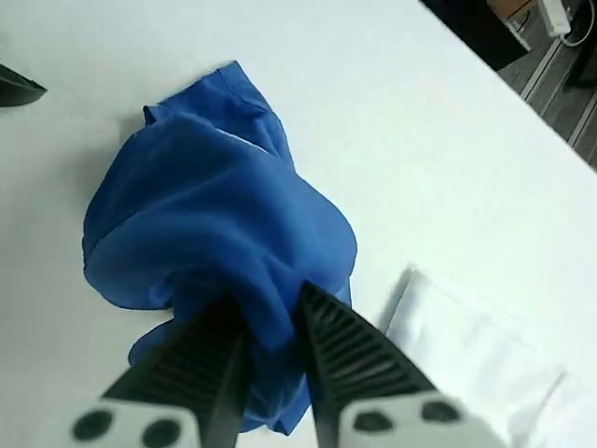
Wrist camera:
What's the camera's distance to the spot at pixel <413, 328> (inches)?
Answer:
12.5 in
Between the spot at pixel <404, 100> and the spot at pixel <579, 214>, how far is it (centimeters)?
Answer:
21.3 cm
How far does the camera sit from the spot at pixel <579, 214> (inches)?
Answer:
16.5 in
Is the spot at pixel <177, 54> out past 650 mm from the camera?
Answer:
no
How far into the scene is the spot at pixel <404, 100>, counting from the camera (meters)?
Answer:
0.381 m
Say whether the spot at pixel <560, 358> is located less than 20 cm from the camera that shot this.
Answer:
no
